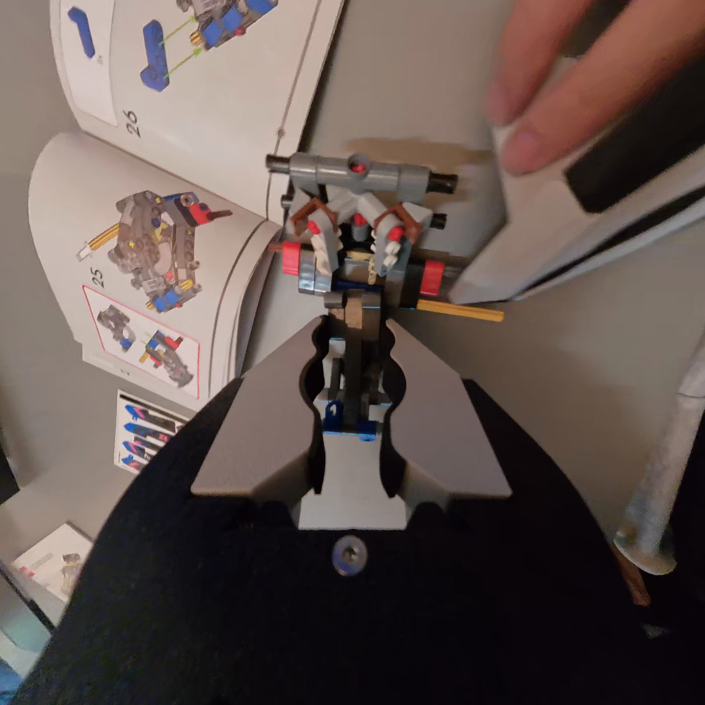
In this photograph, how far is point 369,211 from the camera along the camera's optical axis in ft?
0.34

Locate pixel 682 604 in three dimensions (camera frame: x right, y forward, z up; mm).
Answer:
(243, 218, -186)

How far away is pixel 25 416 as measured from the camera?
9.05 inches

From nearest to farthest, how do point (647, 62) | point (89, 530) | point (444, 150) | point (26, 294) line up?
point (647, 62)
point (444, 150)
point (26, 294)
point (89, 530)

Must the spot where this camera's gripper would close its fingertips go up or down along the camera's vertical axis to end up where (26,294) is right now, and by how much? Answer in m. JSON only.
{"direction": "up", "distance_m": 0.022}

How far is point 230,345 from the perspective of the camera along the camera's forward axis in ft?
0.52

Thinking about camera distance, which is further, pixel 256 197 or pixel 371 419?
pixel 371 419

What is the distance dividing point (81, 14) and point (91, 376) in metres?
0.19

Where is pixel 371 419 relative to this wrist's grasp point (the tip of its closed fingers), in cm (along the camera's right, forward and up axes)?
(1.2, 3.2, -5.6)

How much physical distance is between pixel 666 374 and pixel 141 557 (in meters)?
0.21

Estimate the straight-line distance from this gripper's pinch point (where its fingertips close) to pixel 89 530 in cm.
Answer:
33.8

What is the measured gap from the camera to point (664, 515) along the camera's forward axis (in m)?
0.20

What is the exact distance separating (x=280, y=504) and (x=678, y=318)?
18.6 cm

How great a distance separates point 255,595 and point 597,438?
194 millimetres

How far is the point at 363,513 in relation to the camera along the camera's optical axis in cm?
21.8

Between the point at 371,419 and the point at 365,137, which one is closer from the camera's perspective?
the point at 365,137

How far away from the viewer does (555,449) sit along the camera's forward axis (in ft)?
0.56

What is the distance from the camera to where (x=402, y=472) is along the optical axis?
0.230 ft

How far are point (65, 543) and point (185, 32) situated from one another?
1.390 ft

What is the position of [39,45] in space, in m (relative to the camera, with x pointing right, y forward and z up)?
(-0.137, 0.130, 0.135)

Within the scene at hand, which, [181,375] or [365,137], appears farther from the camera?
[181,375]

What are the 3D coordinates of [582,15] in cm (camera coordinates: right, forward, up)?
(5.9, 7.6, 8.6)

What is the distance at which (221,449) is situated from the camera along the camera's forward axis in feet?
0.24

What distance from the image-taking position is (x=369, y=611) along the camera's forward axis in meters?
0.04

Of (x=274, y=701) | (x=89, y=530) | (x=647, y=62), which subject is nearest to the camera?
(x=274, y=701)

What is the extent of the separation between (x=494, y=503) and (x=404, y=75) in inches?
5.92

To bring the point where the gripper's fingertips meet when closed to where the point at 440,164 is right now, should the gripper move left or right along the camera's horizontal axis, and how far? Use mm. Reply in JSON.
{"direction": "right", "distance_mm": 37}
